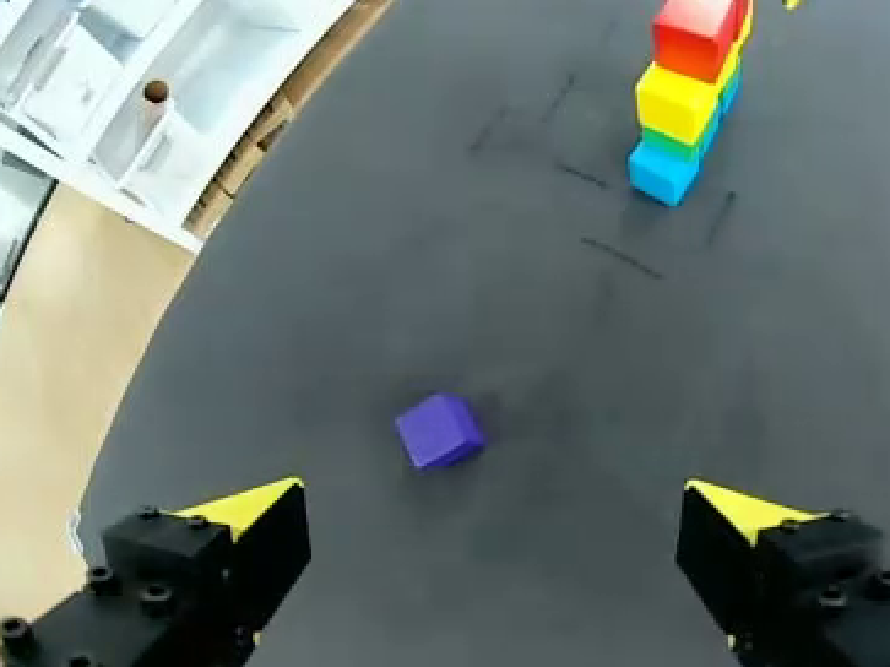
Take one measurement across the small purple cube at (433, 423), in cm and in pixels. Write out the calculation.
Real span ≈ 3.5 cm
Edges: (422, 400), (453, 462)
Span in pixels = sqrt((453 - 422)^2 + (462 - 400)^2) = 69 px
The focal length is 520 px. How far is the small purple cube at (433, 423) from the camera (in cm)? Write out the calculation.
Depth = focal length * real span / span in pixels = 520 * 3.5 / 69 = 26.4 cm
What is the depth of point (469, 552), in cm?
26.0
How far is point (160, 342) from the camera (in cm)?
38.6
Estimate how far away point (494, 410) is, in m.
0.28
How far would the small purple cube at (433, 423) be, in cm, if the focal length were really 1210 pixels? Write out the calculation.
Depth = focal length * real span / span in pixels = 1210 * 3.5 / 69 = 61.4 cm
